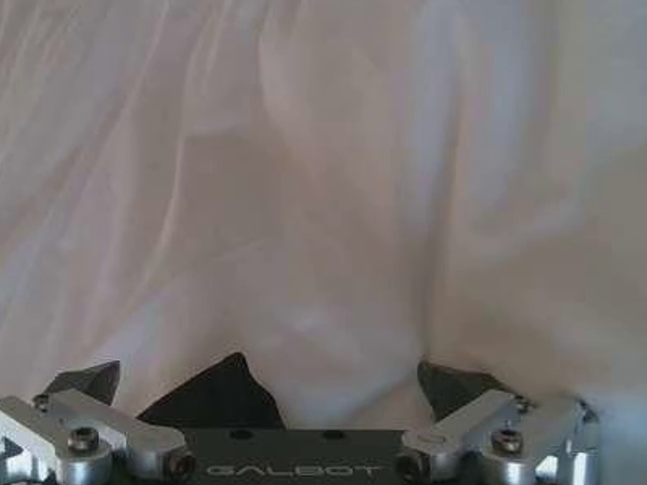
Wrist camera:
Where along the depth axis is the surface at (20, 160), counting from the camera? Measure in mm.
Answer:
Around 465 millimetres.
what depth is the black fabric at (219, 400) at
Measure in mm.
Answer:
Around 205 millimetres.
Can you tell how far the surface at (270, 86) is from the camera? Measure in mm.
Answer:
Around 296 millimetres.
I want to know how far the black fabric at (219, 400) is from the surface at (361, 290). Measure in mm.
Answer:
Around 59 millimetres.
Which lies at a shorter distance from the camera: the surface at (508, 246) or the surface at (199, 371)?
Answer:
The surface at (508, 246).
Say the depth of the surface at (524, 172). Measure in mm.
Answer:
Around 195 millimetres.
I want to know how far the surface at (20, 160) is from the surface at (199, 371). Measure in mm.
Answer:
Around 320 millimetres.
